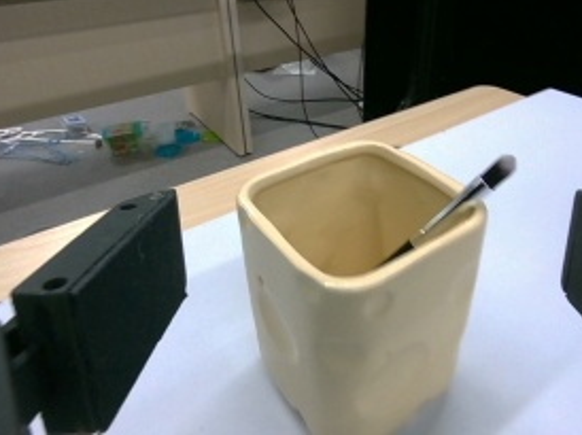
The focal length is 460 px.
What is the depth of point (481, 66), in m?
1.30
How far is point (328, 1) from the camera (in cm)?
162.7
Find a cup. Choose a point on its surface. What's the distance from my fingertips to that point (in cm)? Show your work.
Where the fingertips would meet: at (377, 211), depth ≈ 11.4 cm
Cup: at (357, 319), depth ≈ 15.0 cm
Ahead = object depth - fingertip depth = 15.0 - 11.4 = 3.6 cm
Right of the fingertips ≈ -0.3 cm
Down from the fingertips ≈ 3.8 cm
Distance = √(ahead² + right² + down²) = √(3.6² + (-0.3)² + 3.8²) = 5.2 cm
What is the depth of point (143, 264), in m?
0.08
